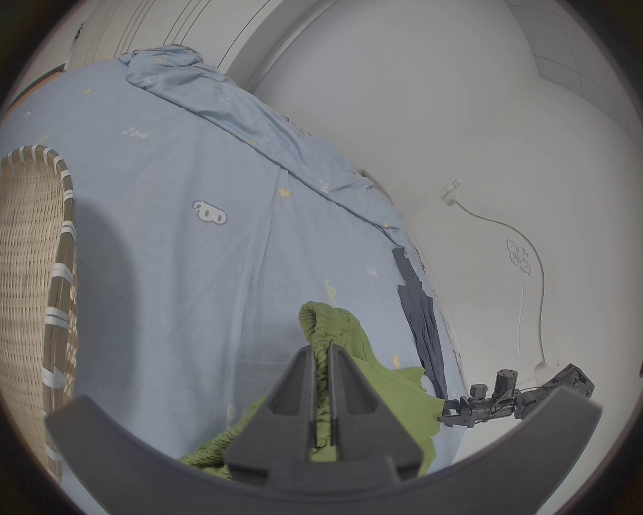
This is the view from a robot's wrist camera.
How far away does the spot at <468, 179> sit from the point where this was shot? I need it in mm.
about 982mm
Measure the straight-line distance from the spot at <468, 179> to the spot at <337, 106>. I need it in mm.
about 1127mm
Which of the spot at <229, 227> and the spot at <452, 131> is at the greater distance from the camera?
the spot at <452, 131>
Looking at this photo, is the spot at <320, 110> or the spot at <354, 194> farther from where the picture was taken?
the spot at <320, 110>
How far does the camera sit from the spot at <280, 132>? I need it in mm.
about 430mm
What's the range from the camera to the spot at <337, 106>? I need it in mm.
about 1068mm
